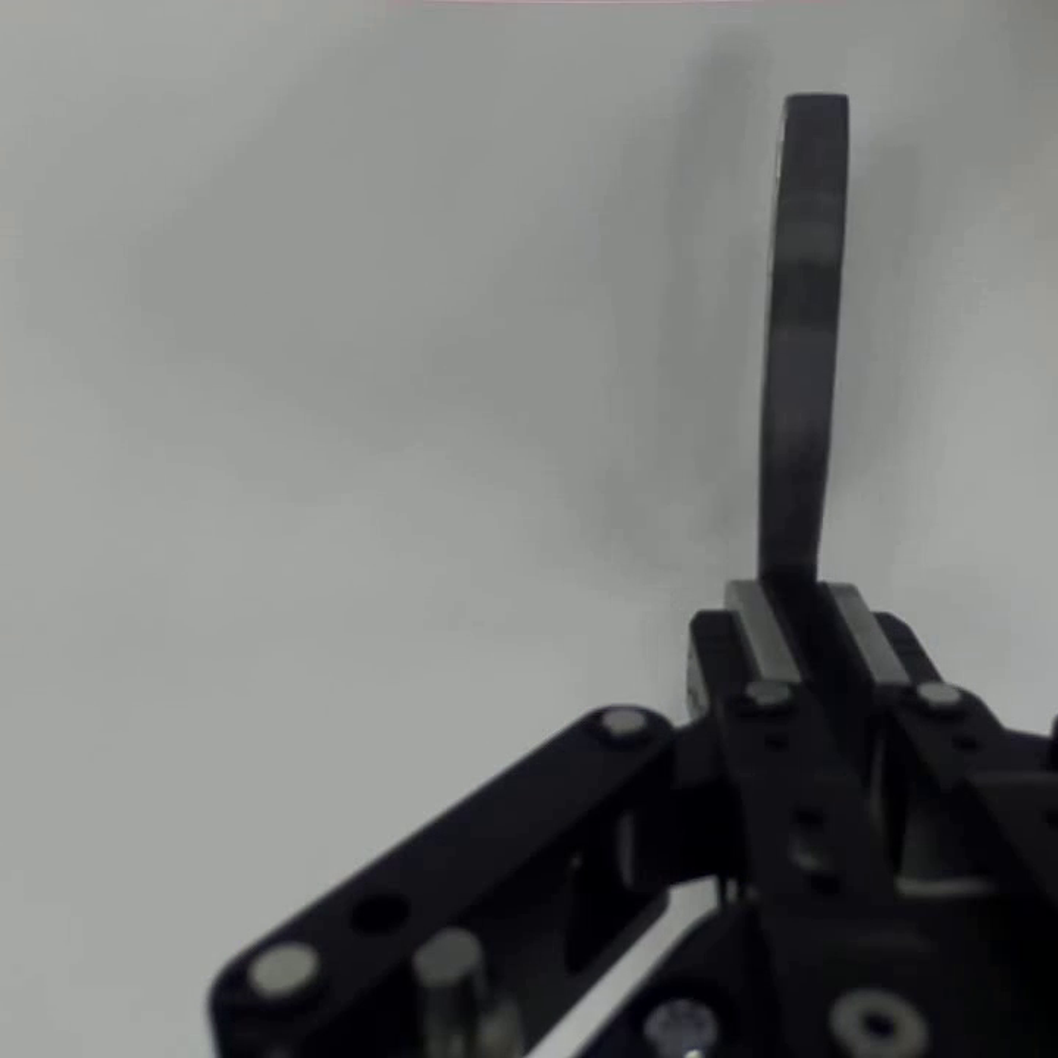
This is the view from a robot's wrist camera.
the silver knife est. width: 1.1 cm
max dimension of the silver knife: 7.7 cm
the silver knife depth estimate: 15.8 cm
